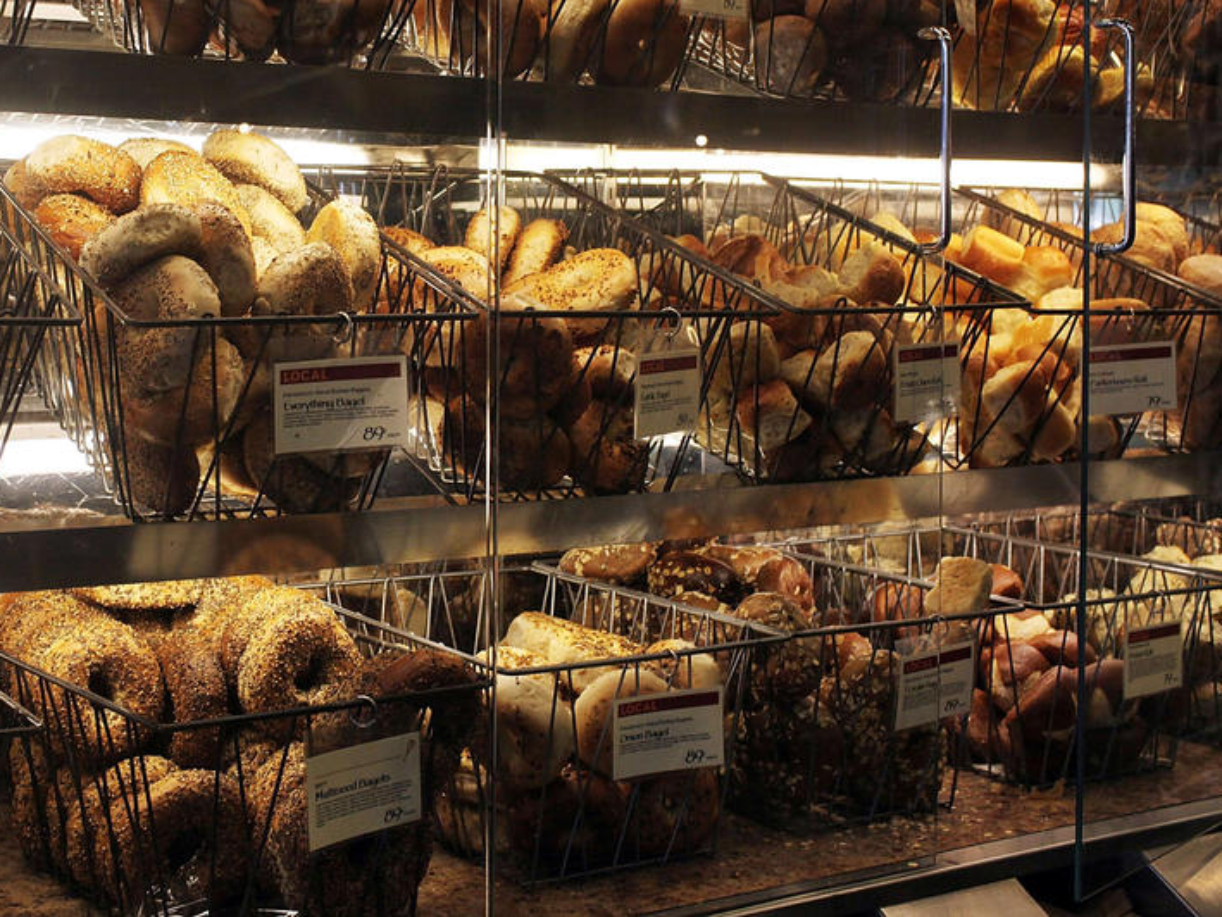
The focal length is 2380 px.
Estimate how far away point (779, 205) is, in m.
2.290
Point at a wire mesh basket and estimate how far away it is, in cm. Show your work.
Pixel: (236, 380)
Edges: (40, 383), (461, 376)
Span in the image = √((461 - 40)² + (383 - 376)²) = 421 px
Real span ≈ 33.6 cm
Depth = focal length · real span / span in the image = 2380 · 33.6 / 421 = 189.9 cm
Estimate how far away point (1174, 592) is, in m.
2.459
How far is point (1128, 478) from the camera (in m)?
2.441
